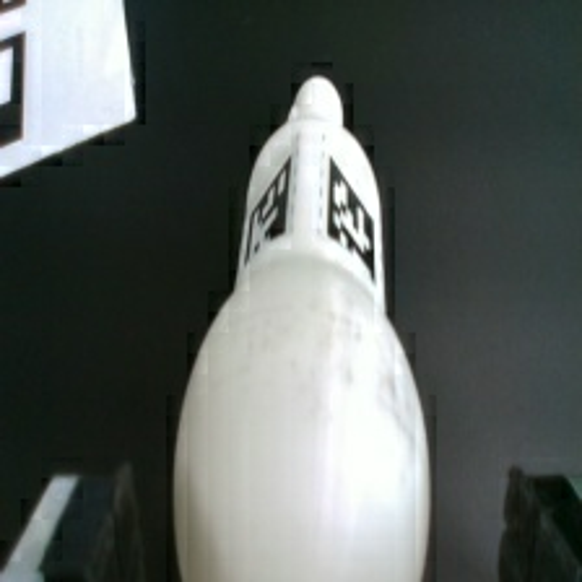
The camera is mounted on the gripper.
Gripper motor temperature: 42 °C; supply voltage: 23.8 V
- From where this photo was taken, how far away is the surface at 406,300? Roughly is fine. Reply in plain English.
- 6 inches or so.
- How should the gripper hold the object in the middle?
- Gently, without squeezing hard.
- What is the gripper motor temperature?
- 42 °C
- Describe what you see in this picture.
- A smooth white rounded object with a narrower top bearing black-and-white square markers lies on a dark surface, with part of a white sheet with dark markings in the upper left corner.
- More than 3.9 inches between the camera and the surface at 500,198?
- Yep.
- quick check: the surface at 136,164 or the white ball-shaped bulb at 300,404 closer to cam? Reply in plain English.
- Looks like the white ball-shaped bulb at 300,404.
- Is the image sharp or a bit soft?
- A bit soft and grainy.
